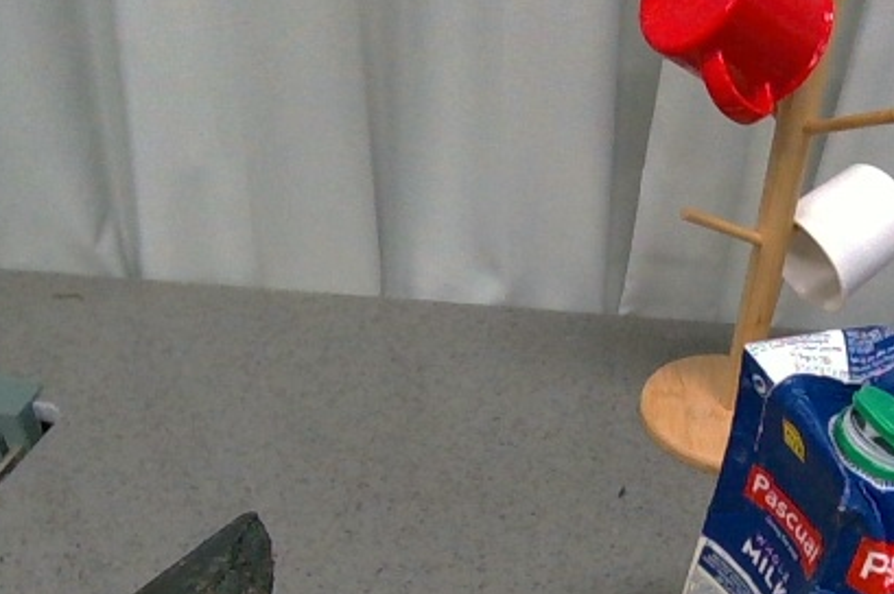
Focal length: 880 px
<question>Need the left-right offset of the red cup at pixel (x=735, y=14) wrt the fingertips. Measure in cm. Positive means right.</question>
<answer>+7.6</answer>
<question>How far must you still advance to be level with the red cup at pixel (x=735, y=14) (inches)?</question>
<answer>13.7</answer>
